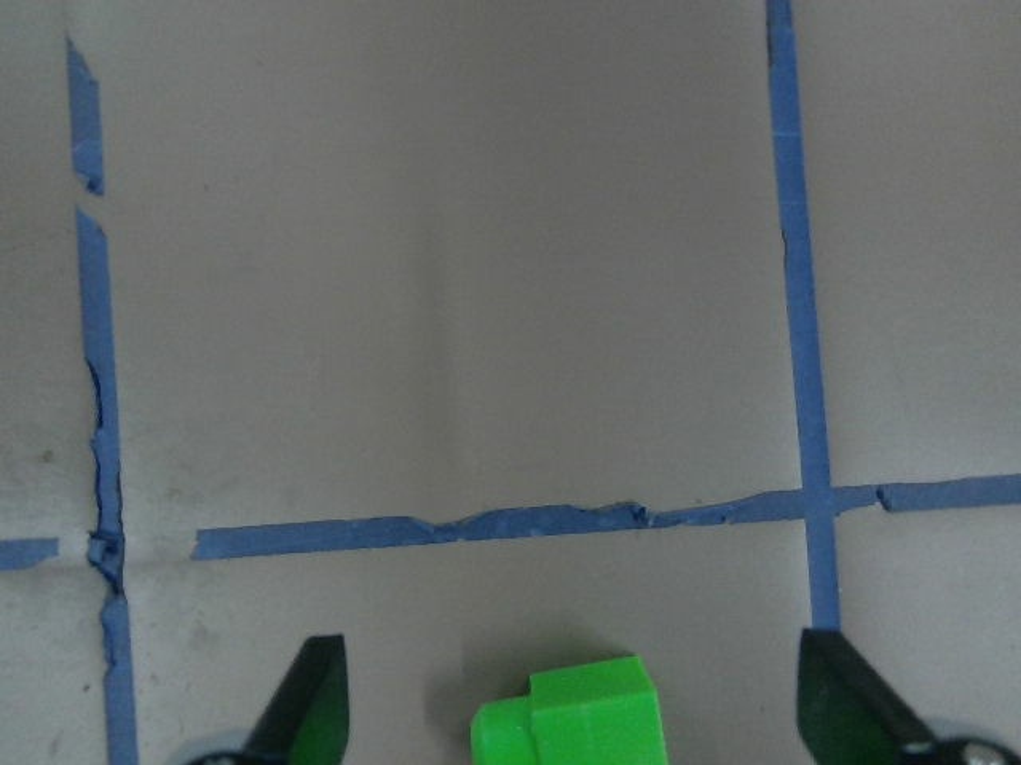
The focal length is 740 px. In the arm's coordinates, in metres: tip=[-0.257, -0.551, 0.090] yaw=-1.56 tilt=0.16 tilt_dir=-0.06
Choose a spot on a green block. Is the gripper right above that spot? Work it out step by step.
Green block: at (591, 713)
Spot straight below the gripper: (548, 574)
Offset right in the image ≈ 0.011 m
Offset up in the image ≈ -0.035 m
Image right, in the arm's axes = (cos(yaw), sin(yaw)) = (cos(-1.56), sin(-1.56)) = (0.011, -1.000)
Image up, in the arm's axes = (-sin(yaw), cos(yaw)) = (1.000, 0.011)
Move = offset right × image right + offset up × image up = 0.011 × (0.011, -1.000) + (-0.035) × (1.000, 0.011) = (-0.035, -0.011) m
Goal = tip + move = (-0.257, -0.551) + (-0.035, -0.011) = (-0.292, -0.562) m
Length of the move = √((-0.035)² + (-0.011)²) = 0.037 m
Lined up (within 0.02 m)? 0.037 ≥ 0.02, so no
